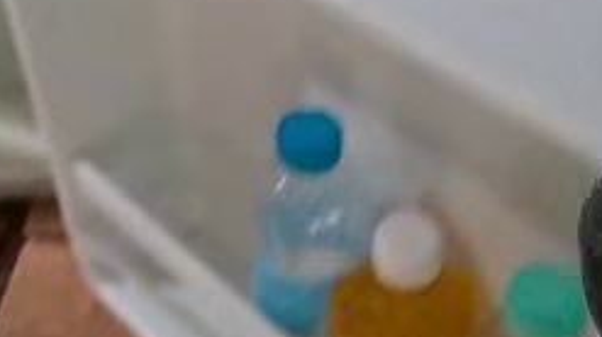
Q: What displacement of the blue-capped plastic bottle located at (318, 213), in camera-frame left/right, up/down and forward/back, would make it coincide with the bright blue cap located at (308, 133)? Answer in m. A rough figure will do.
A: Left by 0.01 m, up by 0.04 m, back by 0.02 m
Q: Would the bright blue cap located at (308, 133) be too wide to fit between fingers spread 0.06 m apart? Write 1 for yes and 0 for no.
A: 0
